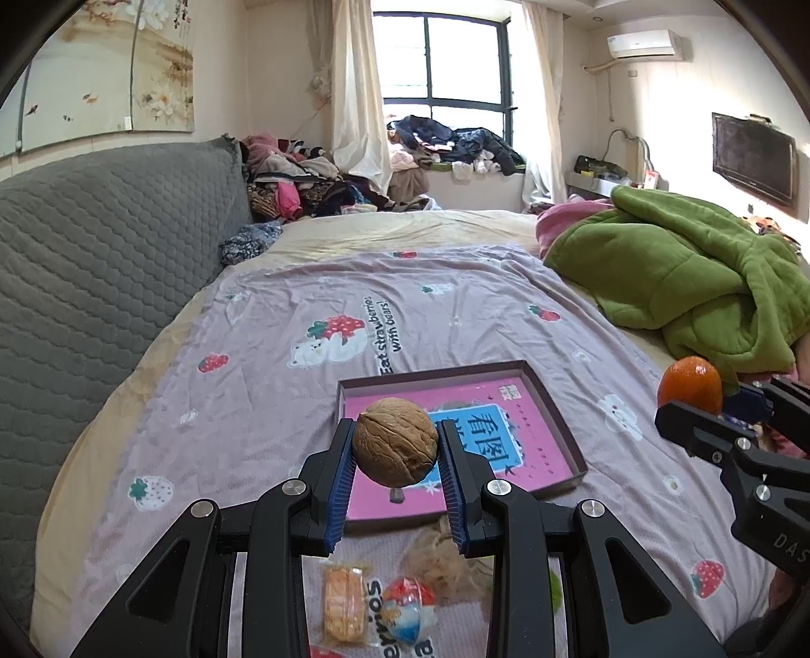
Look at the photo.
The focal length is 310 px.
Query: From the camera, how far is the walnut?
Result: 3.8 inches.
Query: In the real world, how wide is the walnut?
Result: 1.1 inches.
